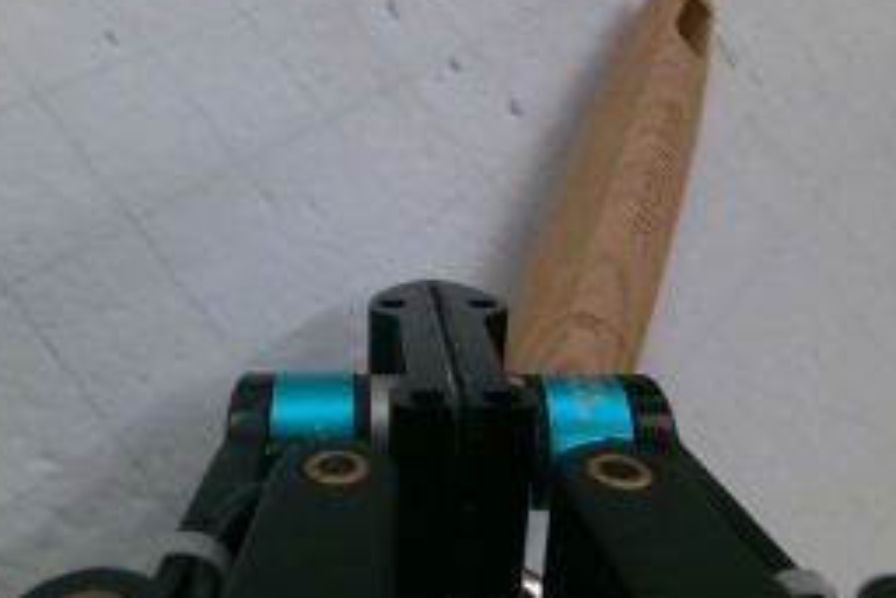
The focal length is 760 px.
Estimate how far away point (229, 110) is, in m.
0.12
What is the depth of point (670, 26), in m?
0.16
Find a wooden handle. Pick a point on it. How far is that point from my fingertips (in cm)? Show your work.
Where the fingertips would meet: at (422, 364), depth ≈ 11.4 cm
Wooden handle: at (596, 264), depth ≈ 10.9 cm
Ahead = object depth - fingertip depth = 10.9 - 11.4 = -0.5 cm
Right of the fingertips ≈ 2.5 cm
Down from the fingertips ≈ -1.5 cm
Distance = √(ahead² + right² + down²) = √((-0.5)² + 2.5² + (-1.5)²) = 3.0 cm
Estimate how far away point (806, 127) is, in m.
0.19
